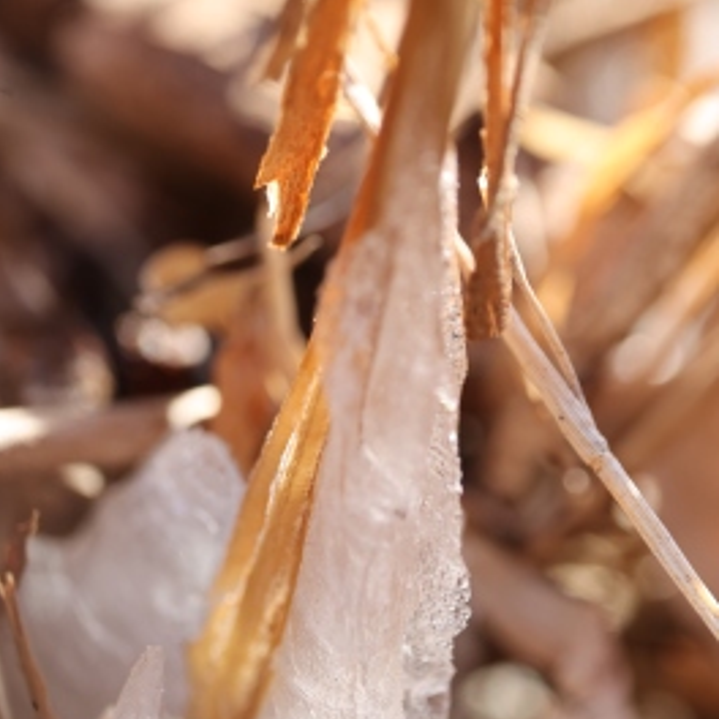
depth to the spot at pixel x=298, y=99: 10.7 centimetres
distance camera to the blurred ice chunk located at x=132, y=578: 13.5 centimetres
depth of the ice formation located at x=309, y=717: 11.3 centimetres
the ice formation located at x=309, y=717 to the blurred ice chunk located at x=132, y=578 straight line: 2.6 centimetres
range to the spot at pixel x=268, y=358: 14.3 centimetres
